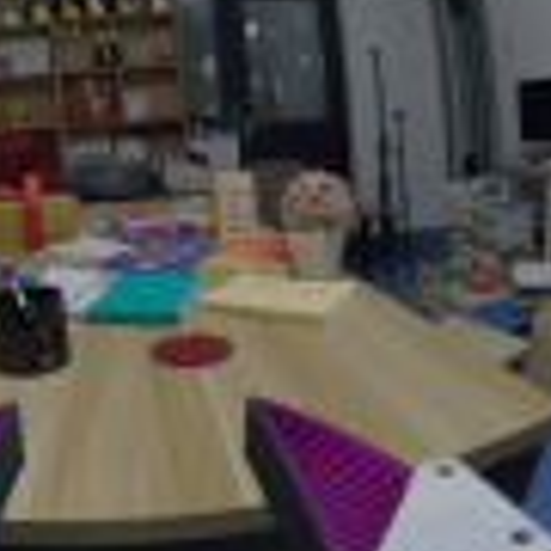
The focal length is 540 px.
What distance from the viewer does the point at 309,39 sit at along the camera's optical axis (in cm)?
375.2

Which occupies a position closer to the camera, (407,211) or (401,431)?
(401,431)

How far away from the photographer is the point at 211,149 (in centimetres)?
366.9

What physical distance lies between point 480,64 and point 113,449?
4.12m

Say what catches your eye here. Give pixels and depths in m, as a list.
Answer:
- long wooden table [88, 425]: 0.419 m

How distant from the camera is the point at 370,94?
12.971 ft

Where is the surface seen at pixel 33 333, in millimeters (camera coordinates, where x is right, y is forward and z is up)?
(-238, 498, -63)

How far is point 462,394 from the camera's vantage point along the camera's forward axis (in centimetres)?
46.0

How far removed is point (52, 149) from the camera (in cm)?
312.2

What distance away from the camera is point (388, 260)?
13.147ft

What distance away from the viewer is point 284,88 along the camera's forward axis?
379.3 cm

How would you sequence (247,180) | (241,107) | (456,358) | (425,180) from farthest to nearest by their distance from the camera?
(425,180), (241,107), (247,180), (456,358)

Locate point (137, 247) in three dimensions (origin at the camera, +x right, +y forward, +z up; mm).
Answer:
(-259, 993, 51)

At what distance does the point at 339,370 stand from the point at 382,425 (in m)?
0.12

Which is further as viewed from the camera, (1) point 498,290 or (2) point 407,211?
(2) point 407,211

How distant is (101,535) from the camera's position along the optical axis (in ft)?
1.00

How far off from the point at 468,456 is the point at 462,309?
1.90m

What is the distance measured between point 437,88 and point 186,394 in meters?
4.21
